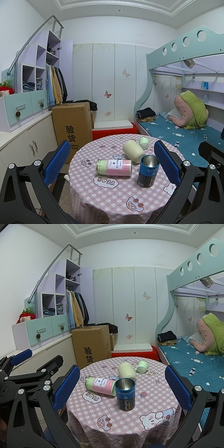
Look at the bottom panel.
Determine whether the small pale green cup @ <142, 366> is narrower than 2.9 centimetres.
No
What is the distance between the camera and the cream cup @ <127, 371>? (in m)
0.460 metres
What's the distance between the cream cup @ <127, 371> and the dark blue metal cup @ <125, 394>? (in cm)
17.1 centimetres
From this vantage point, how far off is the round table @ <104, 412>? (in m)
0.309 metres
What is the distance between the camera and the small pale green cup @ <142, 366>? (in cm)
53.4 centimetres
